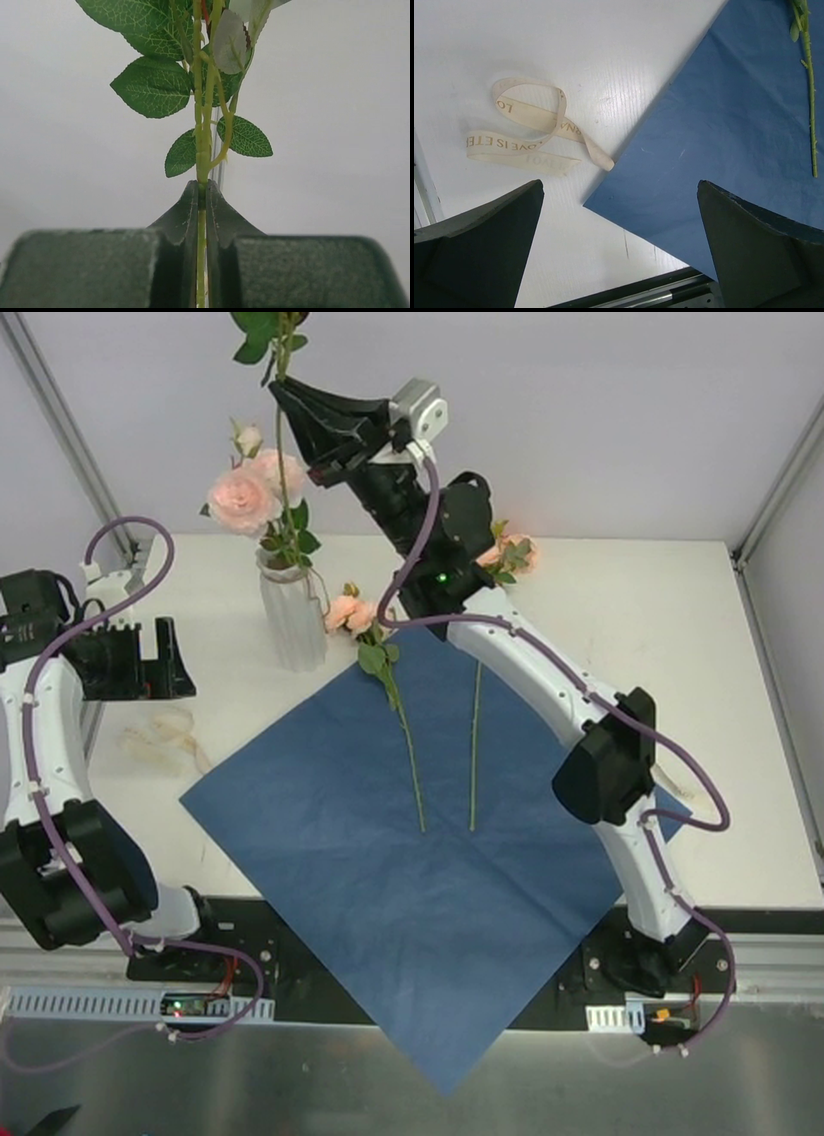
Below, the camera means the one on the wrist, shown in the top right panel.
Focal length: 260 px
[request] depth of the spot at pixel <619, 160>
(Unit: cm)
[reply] 32.4 cm
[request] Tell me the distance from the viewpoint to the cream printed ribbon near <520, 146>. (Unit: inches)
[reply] 11.1 in
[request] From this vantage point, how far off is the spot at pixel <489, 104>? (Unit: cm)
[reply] 28.3 cm
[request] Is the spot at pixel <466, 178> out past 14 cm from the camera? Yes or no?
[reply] yes
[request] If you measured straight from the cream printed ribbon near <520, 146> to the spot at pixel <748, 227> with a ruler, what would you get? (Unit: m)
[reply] 0.248 m
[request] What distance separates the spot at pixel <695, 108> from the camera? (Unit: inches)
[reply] 13.1 in
